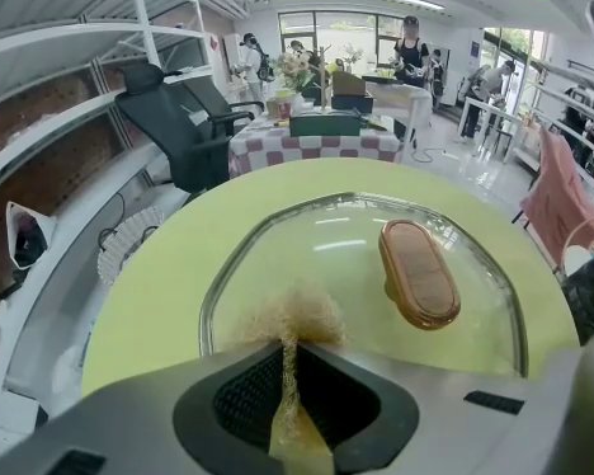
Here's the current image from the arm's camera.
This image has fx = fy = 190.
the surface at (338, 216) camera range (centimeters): 23.4
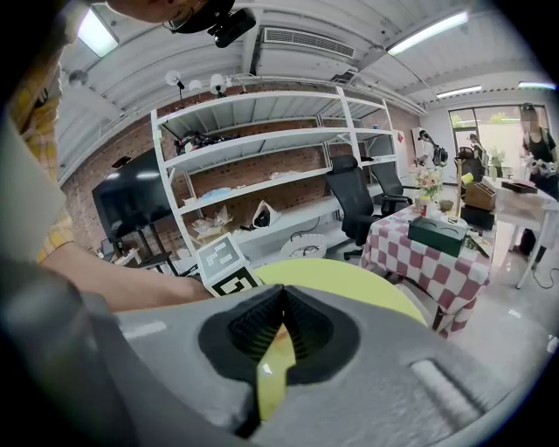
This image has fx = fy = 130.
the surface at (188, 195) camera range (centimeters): 147.8
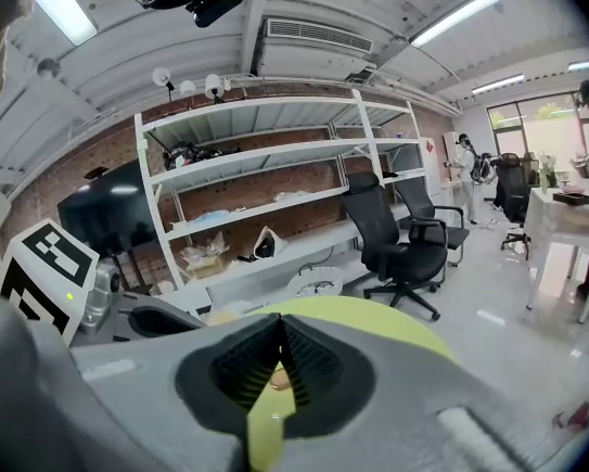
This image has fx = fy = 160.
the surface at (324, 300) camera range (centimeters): 48.8
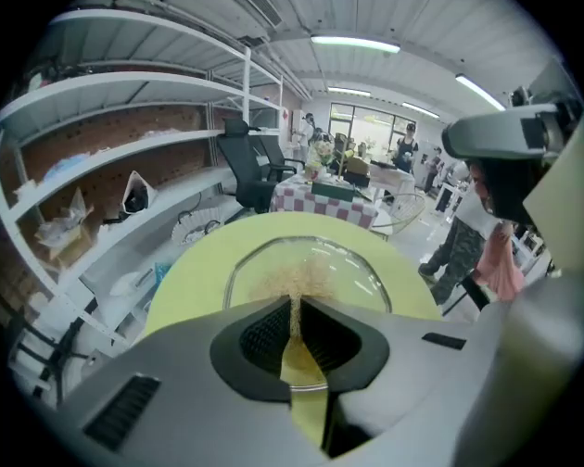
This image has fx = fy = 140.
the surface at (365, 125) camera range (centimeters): 410.4
